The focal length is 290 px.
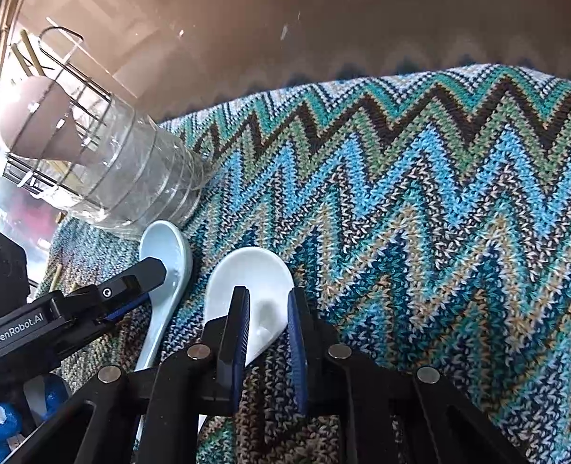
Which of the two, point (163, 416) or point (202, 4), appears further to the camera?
point (202, 4)

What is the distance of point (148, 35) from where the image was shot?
19.3 centimetres

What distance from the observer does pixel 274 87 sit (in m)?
0.227

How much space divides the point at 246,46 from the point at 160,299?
7.79 inches

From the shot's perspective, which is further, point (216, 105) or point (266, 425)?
point (216, 105)

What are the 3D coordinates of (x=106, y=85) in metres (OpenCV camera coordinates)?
(-0.219, -0.181, 0.275)

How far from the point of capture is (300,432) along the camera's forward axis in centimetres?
11.4

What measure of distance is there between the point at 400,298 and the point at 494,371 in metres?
0.055

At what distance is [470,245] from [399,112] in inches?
3.64

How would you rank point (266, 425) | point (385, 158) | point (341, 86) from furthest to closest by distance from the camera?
1. point (341, 86)
2. point (385, 158)
3. point (266, 425)

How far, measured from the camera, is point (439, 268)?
0.114m

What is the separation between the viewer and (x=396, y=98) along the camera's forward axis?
0.534 ft

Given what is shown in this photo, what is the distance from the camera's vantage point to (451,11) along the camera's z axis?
114 mm

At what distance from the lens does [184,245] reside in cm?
17.3

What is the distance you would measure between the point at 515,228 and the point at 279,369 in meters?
0.130

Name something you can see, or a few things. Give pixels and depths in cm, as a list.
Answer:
- brown glossy tabletop (307, 17): 15.6 cm
- white ceramic spoon (246, 277): 14.9 cm
- holder (109, 154): 13.5 cm
- thin stick (57, 277): 28.2 cm

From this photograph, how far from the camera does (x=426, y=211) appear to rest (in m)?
0.126

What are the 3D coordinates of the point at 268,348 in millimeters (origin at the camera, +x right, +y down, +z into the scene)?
(-8, 60, 141)
